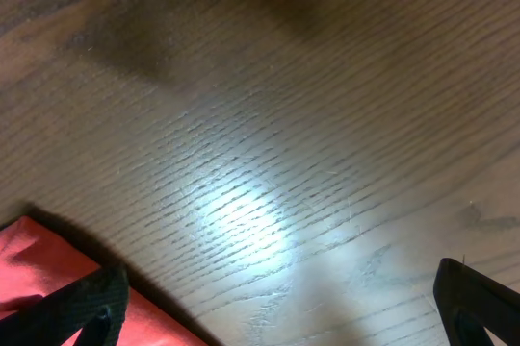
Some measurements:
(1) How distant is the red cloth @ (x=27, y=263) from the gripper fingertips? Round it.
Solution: 6 inches.
